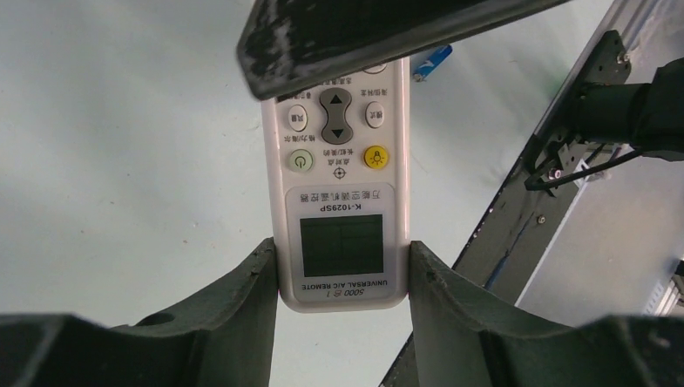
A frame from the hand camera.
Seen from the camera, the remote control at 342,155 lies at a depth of 0.12 m.
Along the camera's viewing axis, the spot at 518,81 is 0.38 m out.
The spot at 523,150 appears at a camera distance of 0.40 m.
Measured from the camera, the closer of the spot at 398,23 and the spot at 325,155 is the spot at 398,23.
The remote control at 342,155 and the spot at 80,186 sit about 0.18 m from each other.
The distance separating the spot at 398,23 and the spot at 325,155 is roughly 0.05 m.
